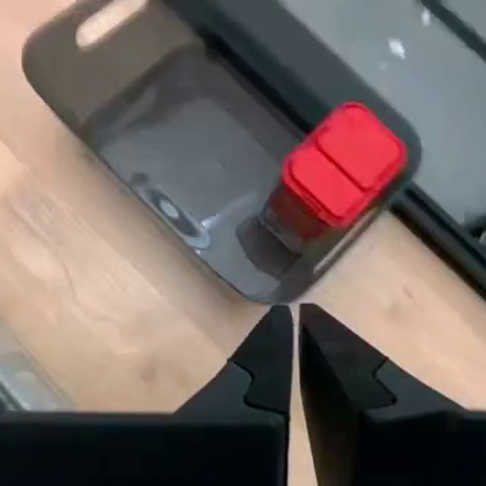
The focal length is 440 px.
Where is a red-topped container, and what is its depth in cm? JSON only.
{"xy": [348, 161], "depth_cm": 23.5}
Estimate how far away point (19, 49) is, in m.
0.31
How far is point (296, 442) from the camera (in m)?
0.28
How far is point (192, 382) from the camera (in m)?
0.28
